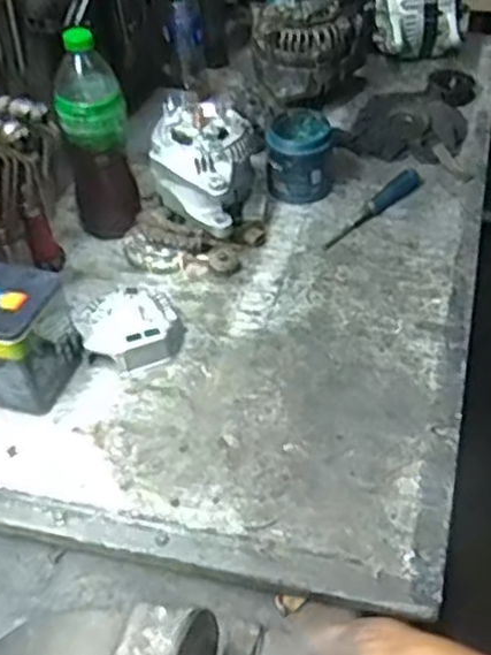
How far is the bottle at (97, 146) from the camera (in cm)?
93.7
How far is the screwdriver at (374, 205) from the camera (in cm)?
107.3
